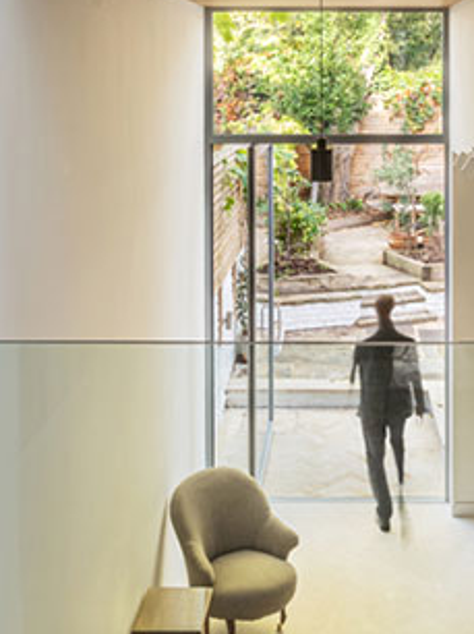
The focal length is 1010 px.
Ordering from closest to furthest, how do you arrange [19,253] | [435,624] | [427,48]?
[435,624], [19,253], [427,48]

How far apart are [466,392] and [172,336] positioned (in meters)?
3.67

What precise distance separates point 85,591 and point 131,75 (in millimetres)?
2816

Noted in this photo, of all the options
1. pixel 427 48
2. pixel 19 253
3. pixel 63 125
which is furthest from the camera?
pixel 427 48

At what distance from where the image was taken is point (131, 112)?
4.69 metres

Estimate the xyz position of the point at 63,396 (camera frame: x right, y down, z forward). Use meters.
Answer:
(-0.41, 0.18, 2.46)

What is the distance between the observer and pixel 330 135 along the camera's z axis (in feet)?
23.0

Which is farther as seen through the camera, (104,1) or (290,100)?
(290,100)

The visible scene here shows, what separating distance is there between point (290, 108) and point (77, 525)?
5.02m

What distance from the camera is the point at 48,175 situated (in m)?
3.19

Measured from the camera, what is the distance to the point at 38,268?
9.97 feet

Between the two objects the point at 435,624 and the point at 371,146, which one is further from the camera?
the point at 371,146

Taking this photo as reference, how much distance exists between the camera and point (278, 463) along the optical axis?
2359 mm

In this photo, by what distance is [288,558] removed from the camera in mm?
2365

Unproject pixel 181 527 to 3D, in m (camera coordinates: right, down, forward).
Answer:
(-0.13, 0.48, 2.41)

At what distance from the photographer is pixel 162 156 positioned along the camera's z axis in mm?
5582

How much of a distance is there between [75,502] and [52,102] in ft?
4.49

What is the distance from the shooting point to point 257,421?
2.40 m

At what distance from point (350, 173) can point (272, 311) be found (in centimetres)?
115

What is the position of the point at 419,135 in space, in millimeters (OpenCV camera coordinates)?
(1280, -1274, 6966)

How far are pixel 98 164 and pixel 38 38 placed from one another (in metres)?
0.98

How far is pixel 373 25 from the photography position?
6.72m

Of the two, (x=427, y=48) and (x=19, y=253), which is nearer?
(x=19, y=253)
